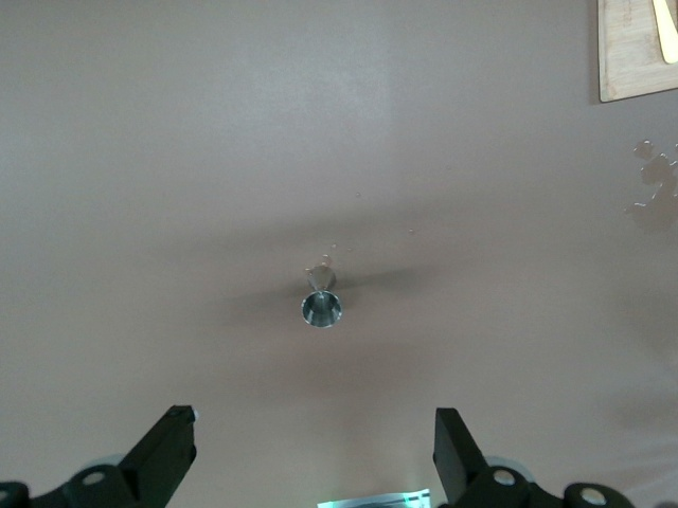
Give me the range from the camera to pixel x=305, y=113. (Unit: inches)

20.9 inches

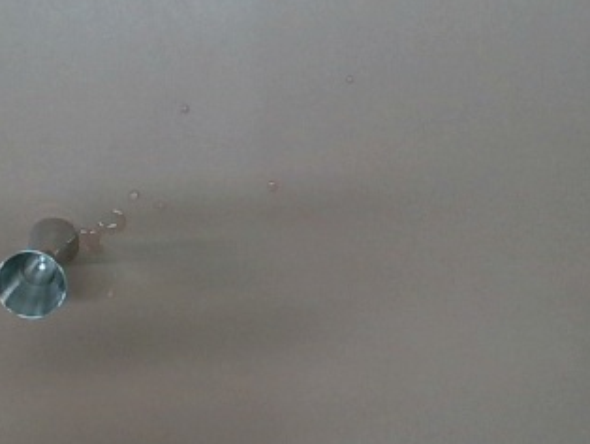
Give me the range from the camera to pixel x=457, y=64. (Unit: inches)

23.5 inches

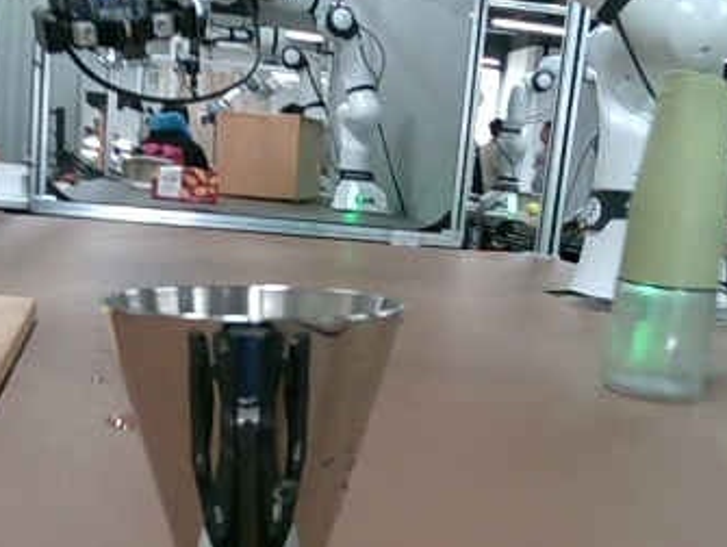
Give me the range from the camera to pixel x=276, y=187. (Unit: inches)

124.1 inches

